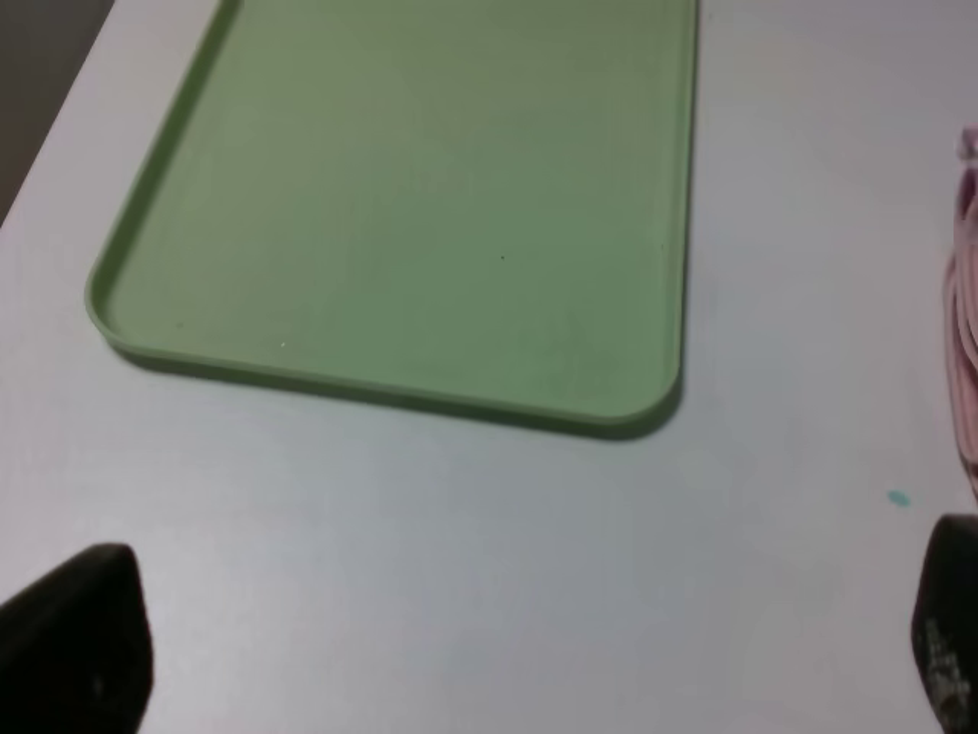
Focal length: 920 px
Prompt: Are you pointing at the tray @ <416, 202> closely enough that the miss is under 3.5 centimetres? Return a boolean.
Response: False

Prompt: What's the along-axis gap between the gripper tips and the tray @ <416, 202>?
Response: About 13.4 inches.

